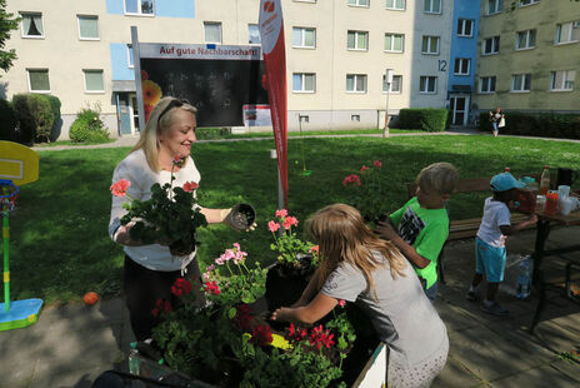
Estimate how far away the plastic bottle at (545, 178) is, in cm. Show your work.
Endpoints: (546, 165), (544, 195)
Real size ≈ 37.3 cm
Apparent size = √((546 − 544)² + (195 − 165)²) = 30 px
Focal length ≈ 390 px
Depth = focal length × real size / apparent size = 390 × 37.3 / 30 = 484.9 cm
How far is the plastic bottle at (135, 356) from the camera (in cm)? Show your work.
Endpoints: (134, 341), (134, 374)
Real size ≈ 13.9 cm
Apparent size = 374 − 341 = 33 px
Depth = focal length × real size / apparent size = 390 × 13.9 / 33 = 164.3 cm
